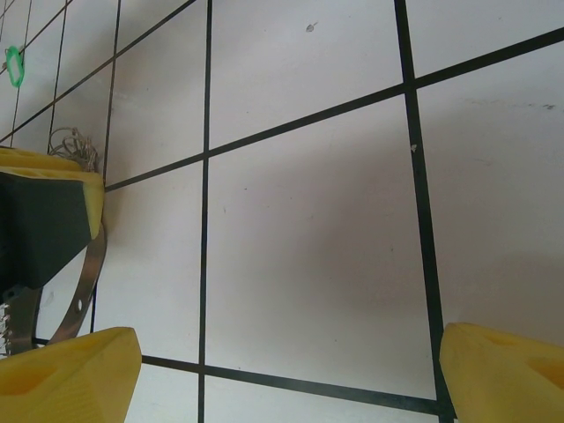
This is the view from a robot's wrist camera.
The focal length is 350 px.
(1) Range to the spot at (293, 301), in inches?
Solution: Around 5.1 in.
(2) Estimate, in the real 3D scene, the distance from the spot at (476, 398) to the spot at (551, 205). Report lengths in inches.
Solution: Estimated: 2.1 in.
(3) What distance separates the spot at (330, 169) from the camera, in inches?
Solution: Around 5.1 in.
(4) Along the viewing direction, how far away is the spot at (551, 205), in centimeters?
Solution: About 8.9 cm.
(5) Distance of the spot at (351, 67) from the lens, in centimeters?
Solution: I'd say 13.2 cm.
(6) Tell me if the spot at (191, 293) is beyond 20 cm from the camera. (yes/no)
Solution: No.
